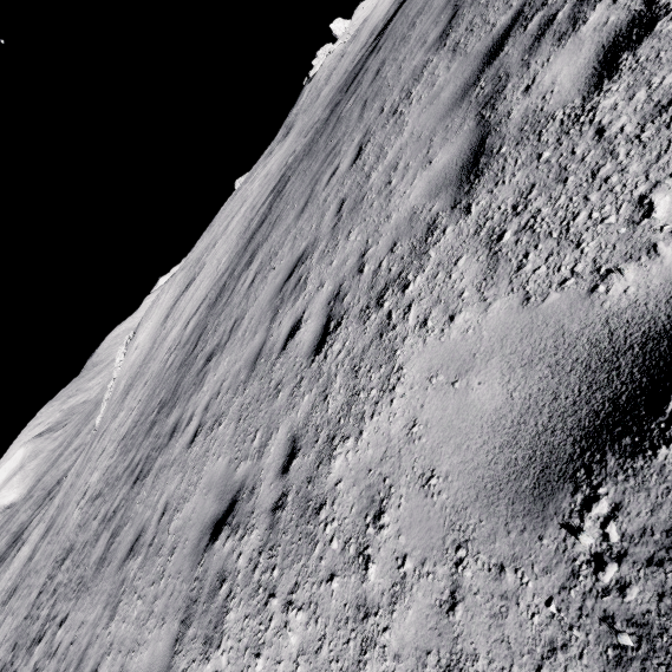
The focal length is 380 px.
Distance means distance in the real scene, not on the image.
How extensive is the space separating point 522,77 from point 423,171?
1147 millimetres

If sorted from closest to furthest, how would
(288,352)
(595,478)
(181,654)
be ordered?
(595,478), (181,654), (288,352)

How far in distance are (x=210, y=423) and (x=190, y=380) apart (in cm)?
392

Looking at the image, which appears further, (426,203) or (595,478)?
(426,203)

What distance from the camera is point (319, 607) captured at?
7.72 ft

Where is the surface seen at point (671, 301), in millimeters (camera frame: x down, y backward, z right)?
(-140, -1523, 1384)

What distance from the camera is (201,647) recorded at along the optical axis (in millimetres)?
3300

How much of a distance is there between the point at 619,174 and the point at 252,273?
900 cm

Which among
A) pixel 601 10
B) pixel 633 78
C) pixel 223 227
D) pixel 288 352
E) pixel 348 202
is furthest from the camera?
pixel 223 227

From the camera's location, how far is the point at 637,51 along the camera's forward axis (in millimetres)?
2319

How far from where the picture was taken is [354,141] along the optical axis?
7.53 m

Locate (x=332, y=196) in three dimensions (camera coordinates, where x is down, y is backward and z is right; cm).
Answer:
(-251, -691, -6)

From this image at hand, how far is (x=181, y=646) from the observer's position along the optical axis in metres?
3.62

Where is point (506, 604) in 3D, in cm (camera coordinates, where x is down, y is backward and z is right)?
(110, -150, 70)

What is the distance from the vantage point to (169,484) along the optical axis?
6.86 meters

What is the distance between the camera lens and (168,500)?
6.46 meters

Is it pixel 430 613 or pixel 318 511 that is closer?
pixel 430 613

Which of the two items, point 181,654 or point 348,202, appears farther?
point 348,202

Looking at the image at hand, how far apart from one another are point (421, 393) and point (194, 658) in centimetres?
318

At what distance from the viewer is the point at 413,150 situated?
4608 millimetres

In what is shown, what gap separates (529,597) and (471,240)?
2.22 metres

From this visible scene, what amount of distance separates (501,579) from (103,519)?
42.6 feet

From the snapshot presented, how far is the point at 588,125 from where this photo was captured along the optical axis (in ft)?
7.76
